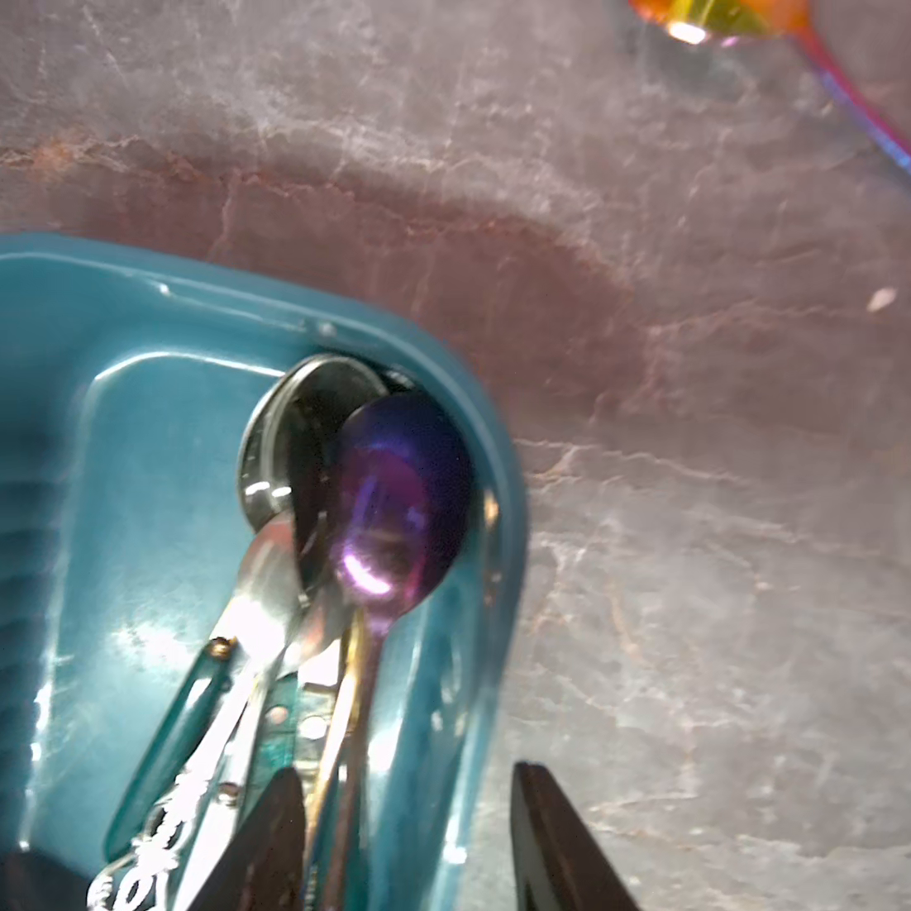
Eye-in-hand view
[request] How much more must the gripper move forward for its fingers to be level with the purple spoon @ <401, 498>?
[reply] 6.8 cm
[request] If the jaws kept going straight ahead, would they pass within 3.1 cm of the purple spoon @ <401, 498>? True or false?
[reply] True
